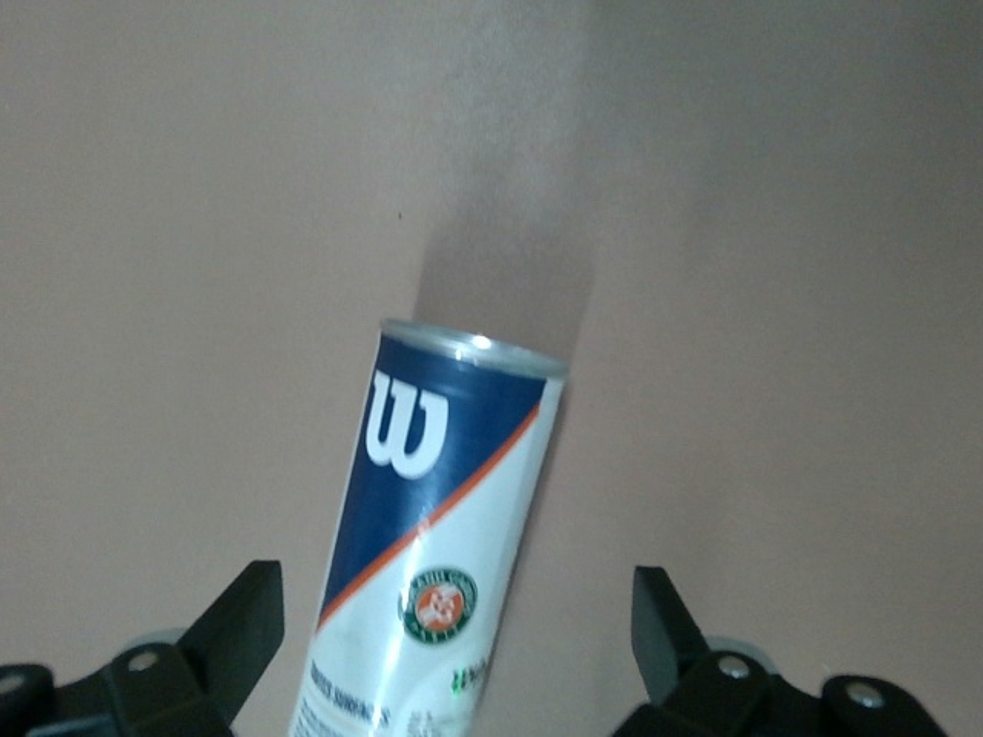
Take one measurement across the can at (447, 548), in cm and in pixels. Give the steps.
Actual size ≈ 6.8 cm
Edge pixels: (338, 524), (514, 564)
Size in the image = sqrt((514 - 338)^2 + (564 - 524)^2) = 180 px
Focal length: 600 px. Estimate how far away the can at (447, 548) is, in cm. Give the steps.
Distance = focal length * actual size / size in the image = 600 * 6.8 / 180 = 22.7 cm
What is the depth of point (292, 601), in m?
0.291
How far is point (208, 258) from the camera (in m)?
0.277
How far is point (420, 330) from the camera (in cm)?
20.8
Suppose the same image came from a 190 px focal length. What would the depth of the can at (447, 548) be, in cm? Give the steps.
Distance = focal length * actual size / size in the image = 190 * 6.8 / 180 = 7.2 cm
